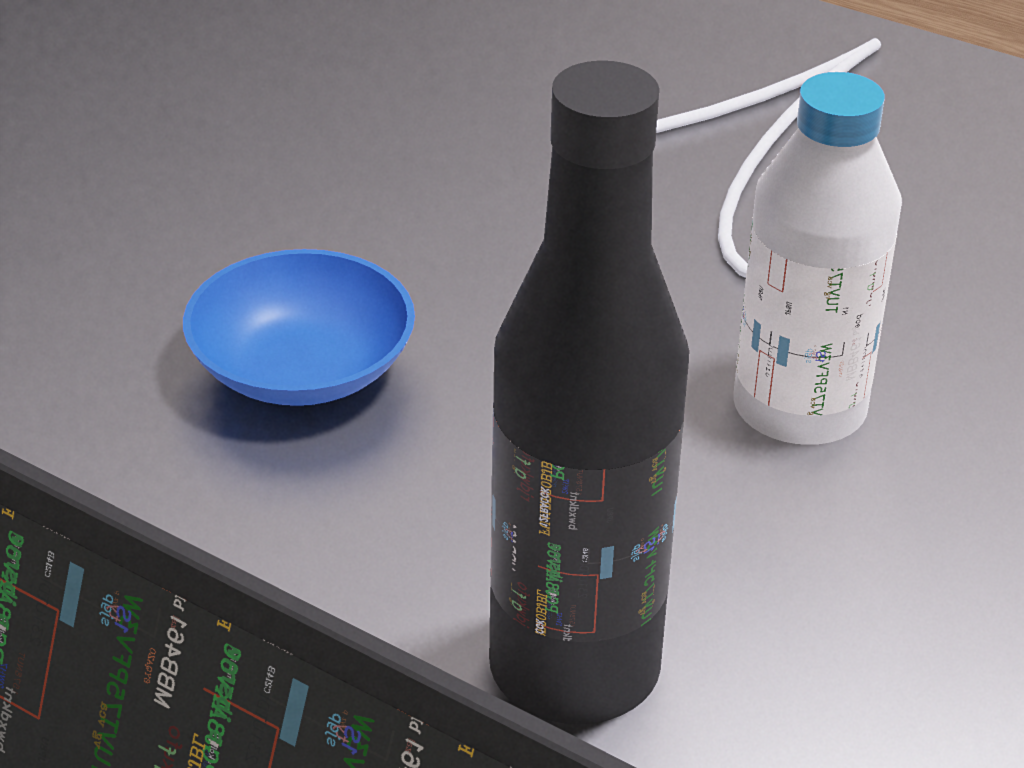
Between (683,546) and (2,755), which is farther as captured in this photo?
(683,546)

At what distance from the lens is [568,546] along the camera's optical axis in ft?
2.172

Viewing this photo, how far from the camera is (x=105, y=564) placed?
47.8cm

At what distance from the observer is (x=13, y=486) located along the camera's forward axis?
1.603 feet

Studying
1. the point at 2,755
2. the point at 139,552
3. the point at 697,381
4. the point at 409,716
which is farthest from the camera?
the point at 697,381

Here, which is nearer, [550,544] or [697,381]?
[550,544]

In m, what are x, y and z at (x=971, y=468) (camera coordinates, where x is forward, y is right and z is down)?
(0.819, 0.178, 0.033)

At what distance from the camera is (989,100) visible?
102.7 centimetres

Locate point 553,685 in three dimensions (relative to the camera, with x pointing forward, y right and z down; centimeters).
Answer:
(70.4, 1.4, 10.0)

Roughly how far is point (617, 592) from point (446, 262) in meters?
0.275

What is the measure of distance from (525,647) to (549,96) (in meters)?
0.395

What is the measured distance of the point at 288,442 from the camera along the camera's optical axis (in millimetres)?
823

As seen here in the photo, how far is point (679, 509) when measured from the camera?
2.617ft

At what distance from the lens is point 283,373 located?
849mm

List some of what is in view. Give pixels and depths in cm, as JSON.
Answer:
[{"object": "bottle", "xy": [818, 268], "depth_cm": 77.4}]

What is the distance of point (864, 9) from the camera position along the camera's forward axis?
239.8cm

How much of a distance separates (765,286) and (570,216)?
0.205m

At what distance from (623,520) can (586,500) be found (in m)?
0.016
